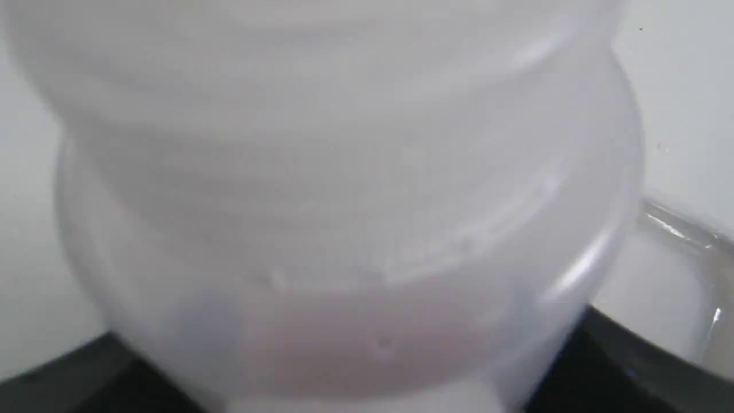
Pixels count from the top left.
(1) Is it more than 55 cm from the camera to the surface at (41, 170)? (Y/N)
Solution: N.
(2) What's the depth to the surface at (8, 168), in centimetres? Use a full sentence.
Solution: Relative to the camera, the surface at (8, 168) sits at a depth of 23.4 cm.
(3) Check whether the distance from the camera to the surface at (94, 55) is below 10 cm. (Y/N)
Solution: N.
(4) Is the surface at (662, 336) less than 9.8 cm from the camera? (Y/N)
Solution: N.
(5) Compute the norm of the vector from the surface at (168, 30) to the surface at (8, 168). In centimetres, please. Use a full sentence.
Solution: The surface at (8, 168) lies at a distance from the surface at (168, 30) of about 9.8 cm.
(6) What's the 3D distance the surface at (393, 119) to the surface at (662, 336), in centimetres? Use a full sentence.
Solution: The actual distance between the surface at (393, 119) and the surface at (662, 336) is close to 14.7 cm.
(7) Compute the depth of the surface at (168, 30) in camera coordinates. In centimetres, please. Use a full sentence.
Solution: Seen from the camera, the surface at (168, 30) lies at a depth of 26.2 cm.
